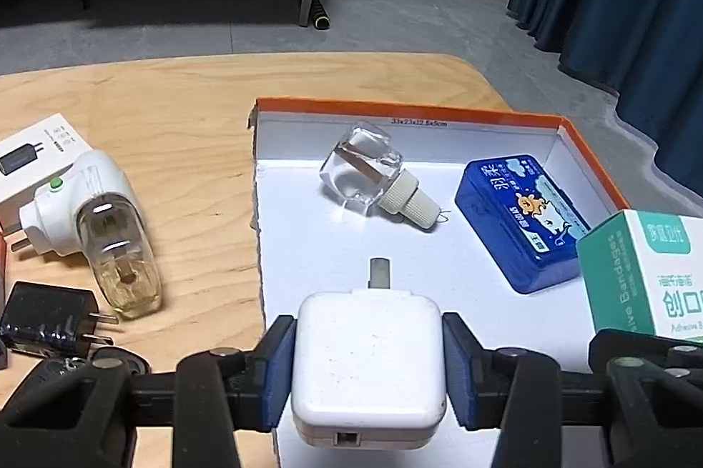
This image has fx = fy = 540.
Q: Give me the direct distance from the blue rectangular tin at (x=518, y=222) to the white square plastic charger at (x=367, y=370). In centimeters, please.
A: Close to 20.7 centimeters.
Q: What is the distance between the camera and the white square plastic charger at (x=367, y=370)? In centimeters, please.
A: It's 12.6 centimeters away.
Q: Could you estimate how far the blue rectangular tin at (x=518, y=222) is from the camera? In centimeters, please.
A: 31.1 centimeters, roughly.
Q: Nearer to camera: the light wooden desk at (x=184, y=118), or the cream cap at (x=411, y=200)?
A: It looks like the cream cap is nearer.
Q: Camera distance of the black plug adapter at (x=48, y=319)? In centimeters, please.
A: Close to 22.2 centimeters.
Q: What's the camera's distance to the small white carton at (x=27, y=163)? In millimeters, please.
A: I'd estimate 283 millimeters.
